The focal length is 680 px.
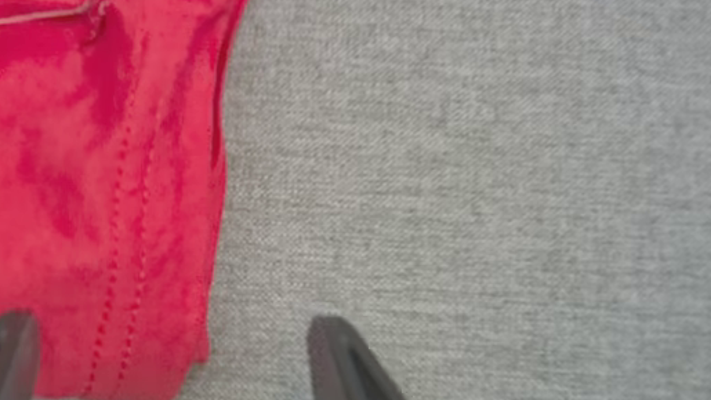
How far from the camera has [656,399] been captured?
14.9cm

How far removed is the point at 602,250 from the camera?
155 mm

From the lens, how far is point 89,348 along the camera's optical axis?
11.5 cm

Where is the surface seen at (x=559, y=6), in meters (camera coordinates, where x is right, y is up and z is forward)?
(0.042, 0.041, 0.170)

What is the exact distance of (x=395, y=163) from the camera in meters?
0.151

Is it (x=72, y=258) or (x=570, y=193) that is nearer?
(x=72, y=258)

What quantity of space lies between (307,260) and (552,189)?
5.2 centimetres

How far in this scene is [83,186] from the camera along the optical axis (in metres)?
0.116

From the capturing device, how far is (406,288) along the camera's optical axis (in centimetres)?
14.4

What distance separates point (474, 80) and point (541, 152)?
0.067 ft

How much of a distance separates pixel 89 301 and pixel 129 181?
0.076ft

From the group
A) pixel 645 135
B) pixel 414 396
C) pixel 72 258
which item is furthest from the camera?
pixel 645 135

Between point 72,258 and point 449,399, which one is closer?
point 72,258

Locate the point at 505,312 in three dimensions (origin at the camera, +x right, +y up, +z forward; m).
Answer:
(0.029, -0.023, 0.147)

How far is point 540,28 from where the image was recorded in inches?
6.57

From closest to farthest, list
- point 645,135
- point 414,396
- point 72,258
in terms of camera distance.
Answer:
1. point 72,258
2. point 414,396
3. point 645,135

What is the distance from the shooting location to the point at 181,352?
0.121m

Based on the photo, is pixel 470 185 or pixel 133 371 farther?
pixel 470 185

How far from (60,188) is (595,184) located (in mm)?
108

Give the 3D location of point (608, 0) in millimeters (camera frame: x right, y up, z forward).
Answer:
(52, 42, 172)

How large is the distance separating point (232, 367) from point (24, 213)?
0.168 feet

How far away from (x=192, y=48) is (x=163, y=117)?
1.5 centimetres

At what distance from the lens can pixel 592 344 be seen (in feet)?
0.489
